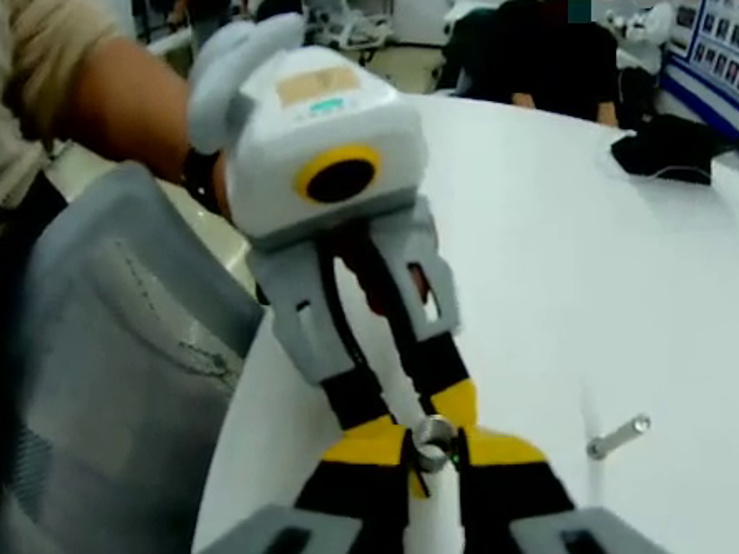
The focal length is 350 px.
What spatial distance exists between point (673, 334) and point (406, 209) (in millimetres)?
275

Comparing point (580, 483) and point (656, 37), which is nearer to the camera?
point (580, 483)

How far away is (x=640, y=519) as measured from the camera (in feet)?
0.442

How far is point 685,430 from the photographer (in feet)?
0.542

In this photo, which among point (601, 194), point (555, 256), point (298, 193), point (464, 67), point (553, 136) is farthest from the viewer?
point (464, 67)

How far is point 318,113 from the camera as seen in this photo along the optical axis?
0.096 meters

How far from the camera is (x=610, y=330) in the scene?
236mm

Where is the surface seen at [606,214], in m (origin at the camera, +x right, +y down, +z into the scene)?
(0.272, -0.072, 0.332)

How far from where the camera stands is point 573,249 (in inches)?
11.78

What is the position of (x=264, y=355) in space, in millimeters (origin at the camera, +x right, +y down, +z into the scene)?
(-80, 58, 250)

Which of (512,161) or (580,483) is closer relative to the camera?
(580,483)

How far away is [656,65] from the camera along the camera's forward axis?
131.5 centimetres

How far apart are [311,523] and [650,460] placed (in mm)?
244

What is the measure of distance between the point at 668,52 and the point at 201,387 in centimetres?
438.3

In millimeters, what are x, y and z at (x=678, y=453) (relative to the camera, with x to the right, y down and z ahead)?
(216, 138, 156)

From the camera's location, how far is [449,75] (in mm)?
1113

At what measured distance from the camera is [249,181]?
100 millimetres

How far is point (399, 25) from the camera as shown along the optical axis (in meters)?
3.538

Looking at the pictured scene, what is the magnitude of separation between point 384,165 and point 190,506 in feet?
0.991

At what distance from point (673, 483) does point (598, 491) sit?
2.65 inches

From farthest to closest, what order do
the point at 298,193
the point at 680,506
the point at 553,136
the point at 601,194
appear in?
the point at 553,136 > the point at 601,194 > the point at 680,506 > the point at 298,193

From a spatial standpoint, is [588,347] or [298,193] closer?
[298,193]

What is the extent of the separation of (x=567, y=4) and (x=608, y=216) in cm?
81.8
